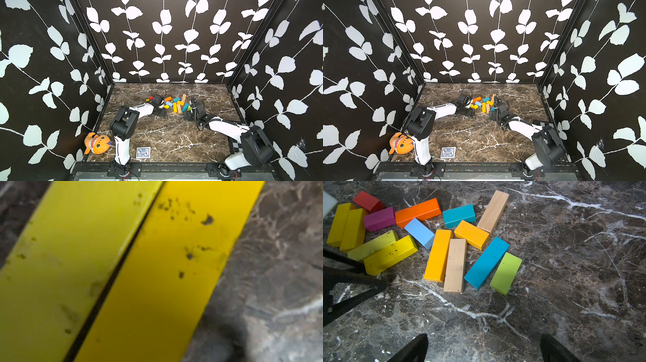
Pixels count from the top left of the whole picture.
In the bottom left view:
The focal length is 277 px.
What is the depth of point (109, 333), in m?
0.09
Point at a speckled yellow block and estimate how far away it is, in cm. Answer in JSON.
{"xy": [173, 260], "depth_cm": 9.0}
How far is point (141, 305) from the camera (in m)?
0.09
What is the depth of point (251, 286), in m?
0.11
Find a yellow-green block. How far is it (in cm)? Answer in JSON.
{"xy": [44, 286], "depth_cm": 8.4}
